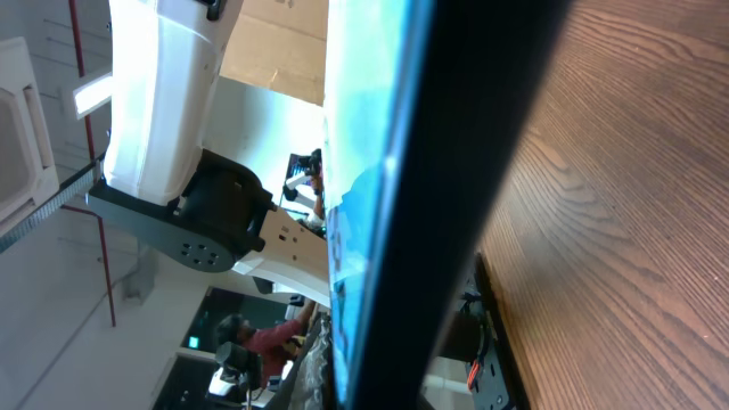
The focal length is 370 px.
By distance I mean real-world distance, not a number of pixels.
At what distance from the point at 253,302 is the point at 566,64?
466.5 cm

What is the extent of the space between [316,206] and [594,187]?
6.771 feet

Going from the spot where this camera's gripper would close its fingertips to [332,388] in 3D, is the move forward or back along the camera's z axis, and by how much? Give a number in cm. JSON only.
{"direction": "back", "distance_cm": 3.2}

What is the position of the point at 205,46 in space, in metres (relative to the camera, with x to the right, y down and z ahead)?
(-0.087, -0.088, 0.206)

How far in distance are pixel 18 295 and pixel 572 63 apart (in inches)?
163.70

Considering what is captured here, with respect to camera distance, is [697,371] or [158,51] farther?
[697,371]

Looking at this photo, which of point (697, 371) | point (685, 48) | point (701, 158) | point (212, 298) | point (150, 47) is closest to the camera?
point (150, 47)

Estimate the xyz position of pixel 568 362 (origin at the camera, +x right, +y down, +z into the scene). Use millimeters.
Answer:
(208, 160, 367)

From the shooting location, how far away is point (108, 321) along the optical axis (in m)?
3.870

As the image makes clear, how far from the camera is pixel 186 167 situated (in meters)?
0.289

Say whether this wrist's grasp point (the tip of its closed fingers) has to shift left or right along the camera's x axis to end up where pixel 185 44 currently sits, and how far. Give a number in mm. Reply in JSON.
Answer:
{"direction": "left", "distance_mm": 97}

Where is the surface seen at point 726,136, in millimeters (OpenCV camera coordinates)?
(278, -51, 280)

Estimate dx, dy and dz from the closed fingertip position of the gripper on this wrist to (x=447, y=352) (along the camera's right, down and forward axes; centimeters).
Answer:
(11.4, 16.4, 39.6)

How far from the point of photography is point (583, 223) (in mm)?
399

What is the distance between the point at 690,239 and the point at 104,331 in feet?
15.643

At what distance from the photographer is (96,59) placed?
3.031 meters

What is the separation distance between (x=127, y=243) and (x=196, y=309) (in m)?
1.099

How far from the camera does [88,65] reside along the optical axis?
2.968 meters

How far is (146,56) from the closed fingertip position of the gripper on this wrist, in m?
0.203

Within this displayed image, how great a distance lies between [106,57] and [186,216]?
370.6cm

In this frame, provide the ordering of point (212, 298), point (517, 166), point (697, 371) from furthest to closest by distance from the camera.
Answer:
point (212, 298)
point (517, 166)
point (697, 371)

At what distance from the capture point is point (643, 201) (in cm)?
33.4

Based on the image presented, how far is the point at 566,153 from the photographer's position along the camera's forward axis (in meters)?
0.458

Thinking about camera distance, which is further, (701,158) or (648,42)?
(648,42)

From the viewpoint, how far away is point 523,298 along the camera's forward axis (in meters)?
0.465

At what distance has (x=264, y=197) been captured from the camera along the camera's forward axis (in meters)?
0.362

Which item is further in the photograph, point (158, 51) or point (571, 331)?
point (571, 331)
